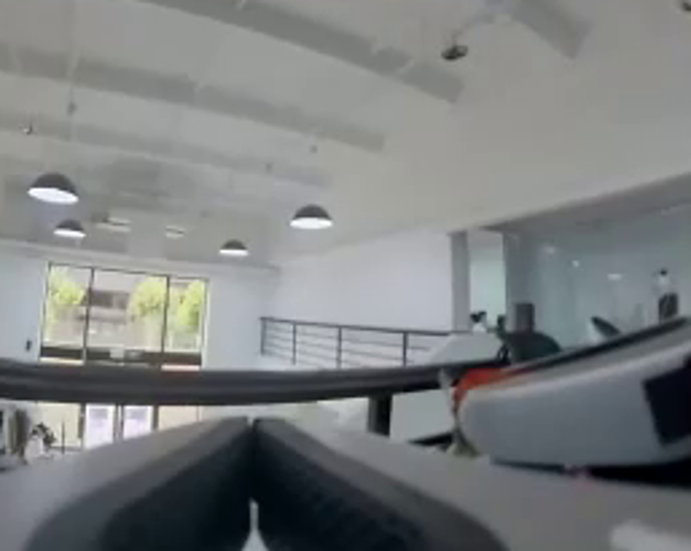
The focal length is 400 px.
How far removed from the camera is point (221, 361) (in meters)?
6.71

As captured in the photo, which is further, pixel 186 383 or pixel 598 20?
pixel 598 20

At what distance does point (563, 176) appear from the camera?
4039 mm

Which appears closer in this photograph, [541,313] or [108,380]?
[108,380]

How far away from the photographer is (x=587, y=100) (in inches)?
149.82

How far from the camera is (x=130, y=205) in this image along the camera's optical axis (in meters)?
5.90

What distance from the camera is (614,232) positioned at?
5071mm

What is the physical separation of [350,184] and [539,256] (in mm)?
2909

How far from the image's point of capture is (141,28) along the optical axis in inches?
117.80

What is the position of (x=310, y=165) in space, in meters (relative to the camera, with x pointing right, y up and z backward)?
(-0.491, 1.653, -5.939)

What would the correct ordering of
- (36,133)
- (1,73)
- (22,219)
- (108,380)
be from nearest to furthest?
(108,380) → (1,73) → (36,133) → (22,219)

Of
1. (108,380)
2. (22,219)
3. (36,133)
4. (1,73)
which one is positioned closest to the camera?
(108,380)

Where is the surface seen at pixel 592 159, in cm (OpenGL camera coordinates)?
(250.3, 106.3, -382.4)

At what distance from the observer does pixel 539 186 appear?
422.1 cm

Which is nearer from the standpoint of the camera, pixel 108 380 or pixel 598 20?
pixel 108 380

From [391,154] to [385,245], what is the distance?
128.4 centimetres

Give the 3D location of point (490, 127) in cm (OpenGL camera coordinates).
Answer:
(174.8, 167.1, -459.2)

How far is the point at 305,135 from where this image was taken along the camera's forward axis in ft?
16.66

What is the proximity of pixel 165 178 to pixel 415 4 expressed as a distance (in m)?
4.43

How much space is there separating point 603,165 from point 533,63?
4.178 ft

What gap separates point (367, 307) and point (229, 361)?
8.715 feet

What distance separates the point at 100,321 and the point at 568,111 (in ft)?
22.92

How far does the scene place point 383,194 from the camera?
18.702ft
